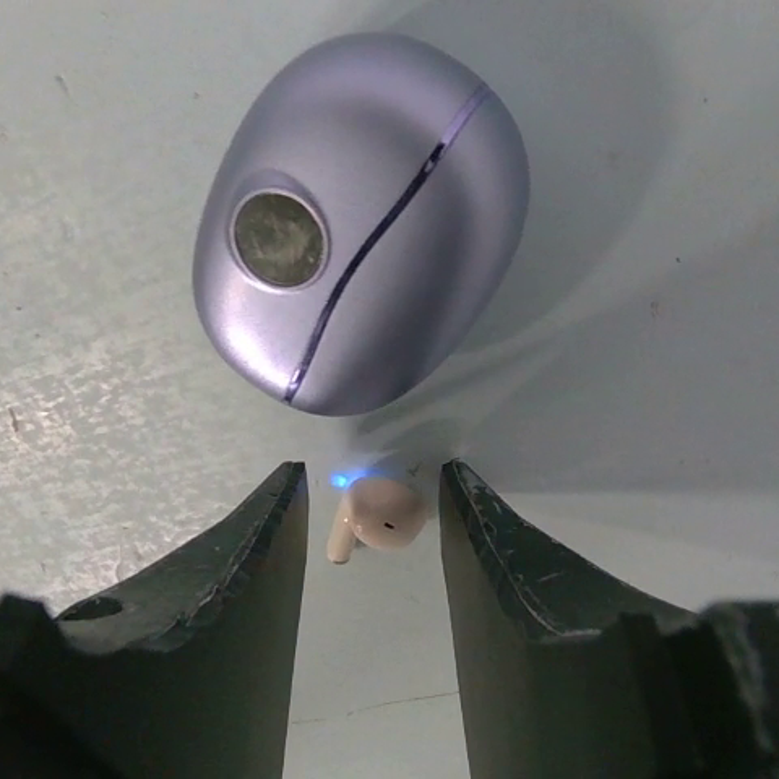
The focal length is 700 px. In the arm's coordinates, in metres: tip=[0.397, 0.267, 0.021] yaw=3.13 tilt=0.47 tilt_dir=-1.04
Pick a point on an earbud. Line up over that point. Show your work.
Earbud: pixel (382, 512)
Going straight down, the gripper lands at: (379, 460)
Offset right in the image ≈ 0.003 m
Offset up in the image ≈ -0.008 m
Image right, in the arm's axes = (cos(yaw), sin(yaw)) = (cos(3.13), sin(3.13)) = (-1.000, 0.012)
Image up, in the arm's axes = (-sin(yaw), cos(yaw)) = (-0.012, -1.000)
Move = offset right × image right + offset up × image up = 0.003 × (-1.000, 0.012) + (-0.008) × (-0.012, -1.000) = (-0.003, 0.008) m
Goal = tip + move = (0.397, 0.267) + (-0.003, 0.008) = (0.394, 0.275) m
Distance to move = √((-0.003)² + 0.008²) = 0.009 m
Lined up already (within 0.02 m)? 0.009 < 0.02, so yes
